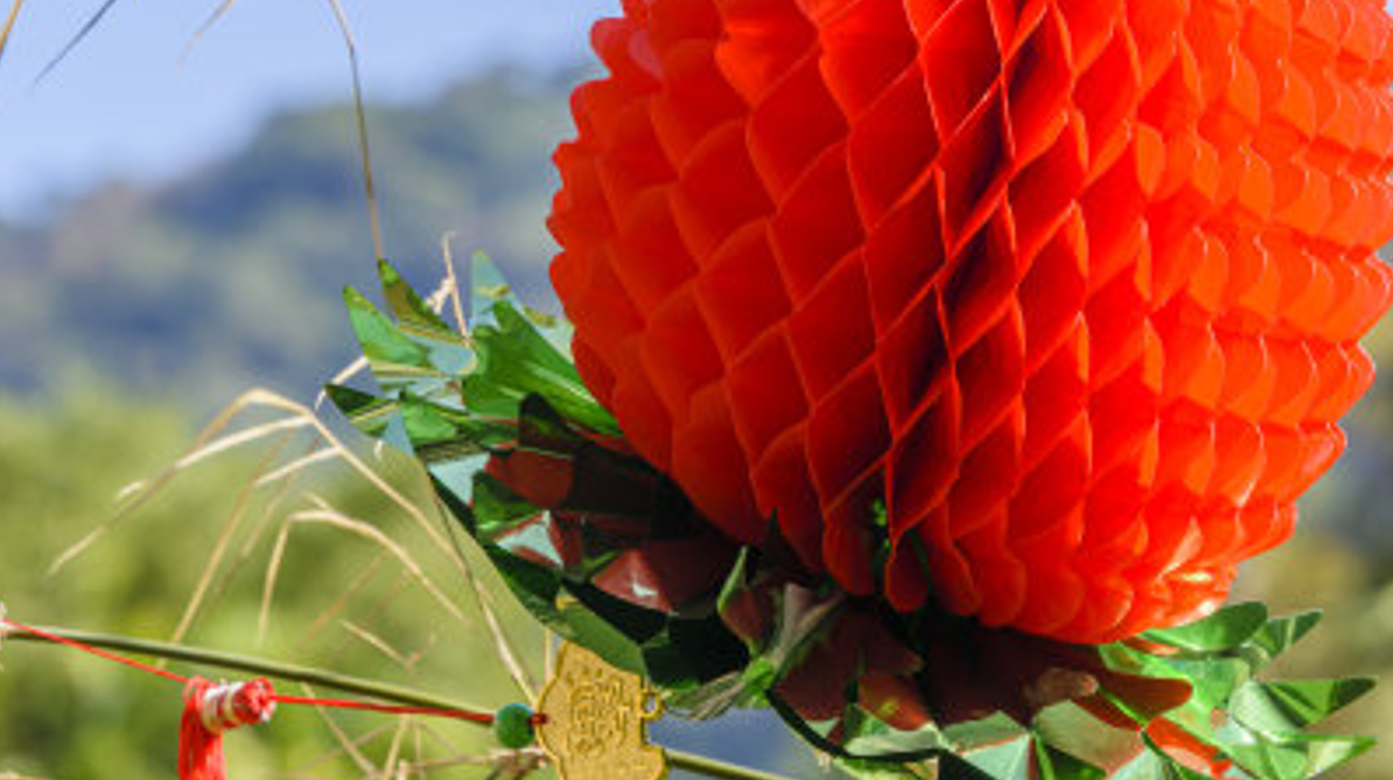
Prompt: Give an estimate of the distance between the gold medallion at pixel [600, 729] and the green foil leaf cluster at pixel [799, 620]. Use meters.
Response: about 0.091m

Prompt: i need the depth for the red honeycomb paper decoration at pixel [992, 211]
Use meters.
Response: about 0.900m

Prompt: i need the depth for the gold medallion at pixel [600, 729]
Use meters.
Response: about 0.979m

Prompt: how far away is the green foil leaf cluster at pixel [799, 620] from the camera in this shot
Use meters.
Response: about 0.918m

